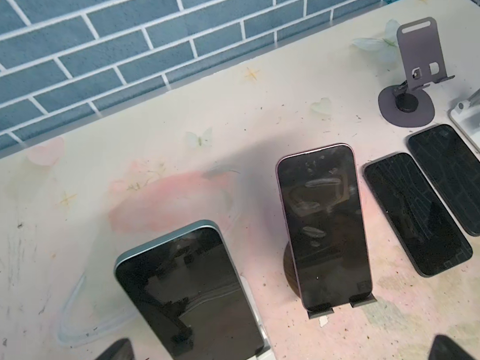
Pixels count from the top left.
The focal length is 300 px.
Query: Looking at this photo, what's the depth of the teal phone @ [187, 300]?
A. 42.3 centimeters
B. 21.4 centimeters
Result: B
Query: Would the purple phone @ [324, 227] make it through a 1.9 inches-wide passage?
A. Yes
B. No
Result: B
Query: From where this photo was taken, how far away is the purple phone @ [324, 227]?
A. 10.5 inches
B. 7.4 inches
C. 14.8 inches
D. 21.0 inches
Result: A
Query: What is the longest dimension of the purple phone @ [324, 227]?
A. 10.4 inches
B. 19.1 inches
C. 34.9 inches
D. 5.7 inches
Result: D
